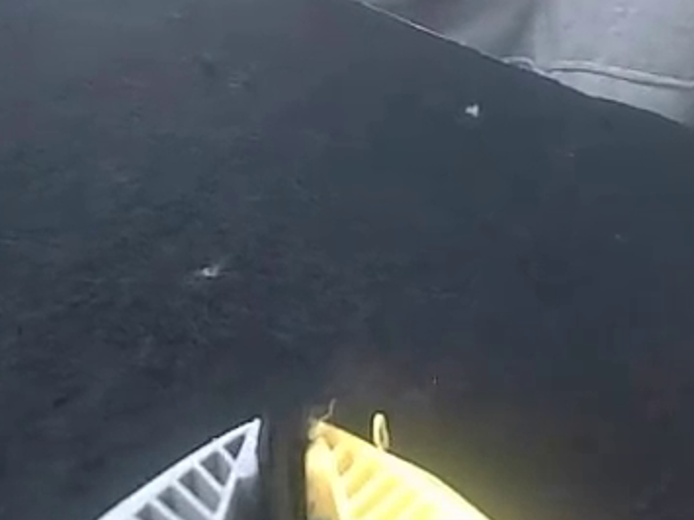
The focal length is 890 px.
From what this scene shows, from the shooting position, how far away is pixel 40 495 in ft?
0.735

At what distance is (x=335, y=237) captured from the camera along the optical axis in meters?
0.318

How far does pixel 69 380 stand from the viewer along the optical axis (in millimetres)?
251

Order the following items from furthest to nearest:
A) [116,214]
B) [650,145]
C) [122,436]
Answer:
[650,145] > [116,214] > [122,436]

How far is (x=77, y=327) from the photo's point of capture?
0.266 metres

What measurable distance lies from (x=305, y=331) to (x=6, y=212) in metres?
0.108

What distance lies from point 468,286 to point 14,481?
0.526 feet

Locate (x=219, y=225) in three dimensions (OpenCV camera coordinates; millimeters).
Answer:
(-44, -12, 311)

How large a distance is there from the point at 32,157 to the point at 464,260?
0.521ft

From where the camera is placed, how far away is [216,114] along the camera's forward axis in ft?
1.184

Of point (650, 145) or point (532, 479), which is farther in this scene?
point (650, 145)

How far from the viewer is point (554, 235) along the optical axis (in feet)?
1.125

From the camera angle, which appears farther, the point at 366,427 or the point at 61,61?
the point at 61,61

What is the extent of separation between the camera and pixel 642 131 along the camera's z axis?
416mm

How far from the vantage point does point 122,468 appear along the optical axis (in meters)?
0.233

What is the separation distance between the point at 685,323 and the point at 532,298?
0.187 ft

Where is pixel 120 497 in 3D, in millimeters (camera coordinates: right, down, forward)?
(-58, 61, 227)

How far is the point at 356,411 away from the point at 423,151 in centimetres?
14.3

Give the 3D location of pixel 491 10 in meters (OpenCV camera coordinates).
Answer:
(0.089, -0.154, 0.554)

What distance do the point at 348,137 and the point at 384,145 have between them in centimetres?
1.5

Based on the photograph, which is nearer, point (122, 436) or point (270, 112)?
point (122, 436)

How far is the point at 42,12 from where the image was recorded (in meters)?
0.393

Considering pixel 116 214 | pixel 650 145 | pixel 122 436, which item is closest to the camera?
pixel 122 436
